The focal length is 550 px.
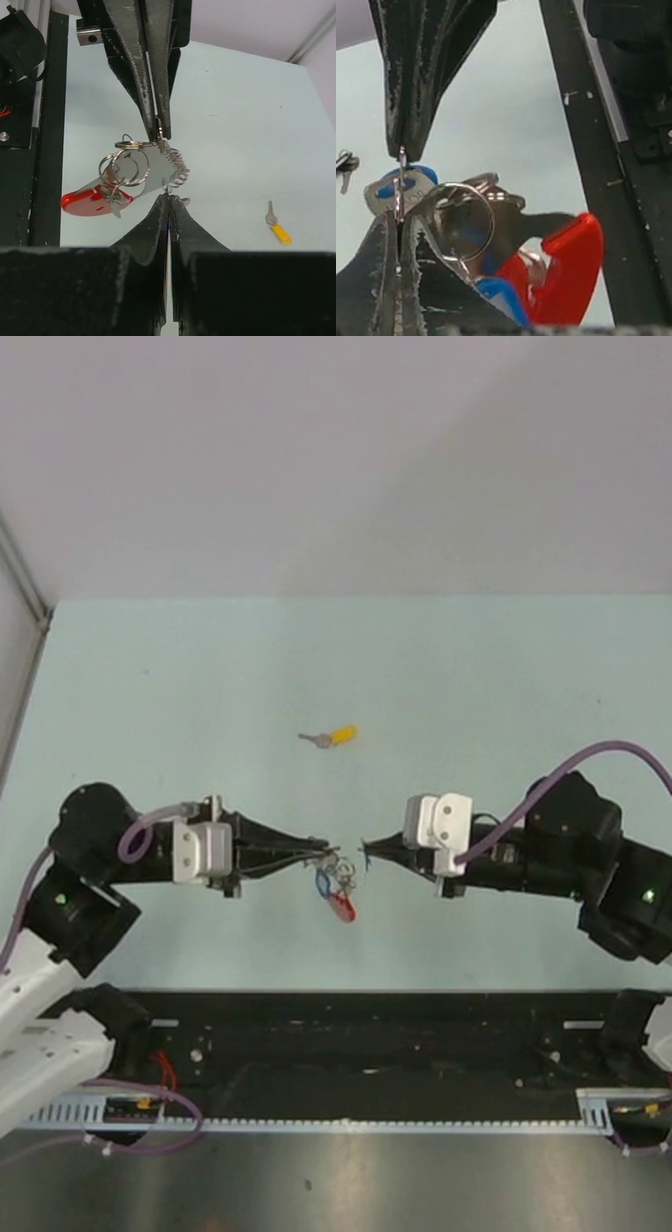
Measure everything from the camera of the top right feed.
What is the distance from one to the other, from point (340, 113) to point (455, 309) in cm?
63.6

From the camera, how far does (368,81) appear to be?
2.343 ft

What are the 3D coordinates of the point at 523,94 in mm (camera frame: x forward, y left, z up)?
(631, -19, 83)

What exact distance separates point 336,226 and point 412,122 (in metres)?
0.41

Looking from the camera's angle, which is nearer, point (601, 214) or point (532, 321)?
point (532, 321)

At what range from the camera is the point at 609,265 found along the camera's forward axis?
0.47 m

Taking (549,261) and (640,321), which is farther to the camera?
(640,321)

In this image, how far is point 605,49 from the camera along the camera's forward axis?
0.61 meters

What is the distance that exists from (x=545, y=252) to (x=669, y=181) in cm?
34.2

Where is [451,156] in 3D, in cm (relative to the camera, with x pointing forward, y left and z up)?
(59.0, 5.7, 1.3)

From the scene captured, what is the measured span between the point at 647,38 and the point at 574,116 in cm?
13.3

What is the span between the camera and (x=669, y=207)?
19.24 inches

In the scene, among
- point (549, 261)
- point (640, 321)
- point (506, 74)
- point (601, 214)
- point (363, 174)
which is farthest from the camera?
point (506, 74)

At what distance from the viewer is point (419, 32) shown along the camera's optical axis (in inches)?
6.68

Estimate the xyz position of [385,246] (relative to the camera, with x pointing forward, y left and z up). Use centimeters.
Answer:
(11.7, 2.6, -1.7)

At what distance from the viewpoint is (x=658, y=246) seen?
467mm

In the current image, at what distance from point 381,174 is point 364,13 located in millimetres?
356

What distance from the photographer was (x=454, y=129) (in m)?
0.62

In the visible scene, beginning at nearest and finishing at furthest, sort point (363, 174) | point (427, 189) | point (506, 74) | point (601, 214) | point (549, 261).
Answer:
point (427, 189) < point (549, 261) < point (601, 214) < point (363, 174) < point (506, 74)

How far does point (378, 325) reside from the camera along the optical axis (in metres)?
0.08

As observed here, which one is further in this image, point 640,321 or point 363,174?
point 363,174

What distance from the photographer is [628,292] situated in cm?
45.4

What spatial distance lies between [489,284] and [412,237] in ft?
0.18
